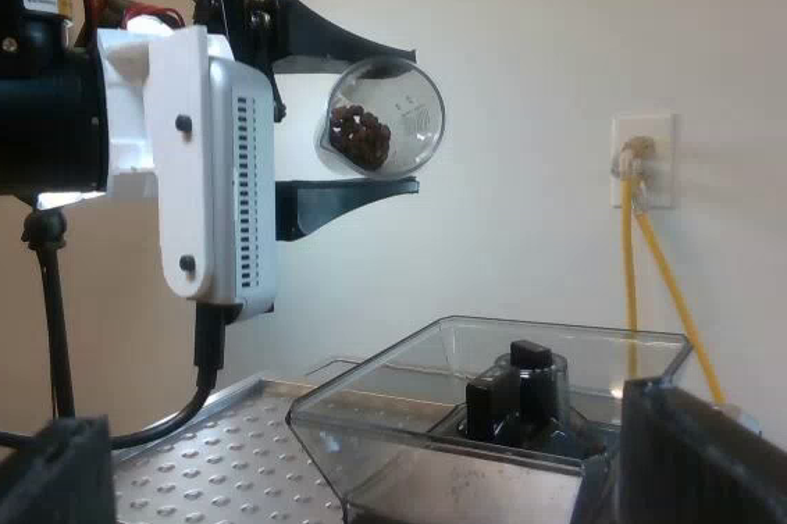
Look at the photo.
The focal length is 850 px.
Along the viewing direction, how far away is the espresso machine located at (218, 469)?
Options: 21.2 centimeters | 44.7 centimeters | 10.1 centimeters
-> 44.7 centimeters
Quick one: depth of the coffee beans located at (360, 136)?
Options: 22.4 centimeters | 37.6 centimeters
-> 37.6 centimeters
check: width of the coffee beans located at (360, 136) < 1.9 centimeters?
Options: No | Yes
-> No
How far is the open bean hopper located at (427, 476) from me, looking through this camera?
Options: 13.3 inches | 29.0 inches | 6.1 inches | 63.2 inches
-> 13.3 inches
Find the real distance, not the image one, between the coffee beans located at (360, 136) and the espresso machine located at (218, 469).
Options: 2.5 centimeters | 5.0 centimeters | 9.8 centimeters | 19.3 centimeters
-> 19.3 centimeters
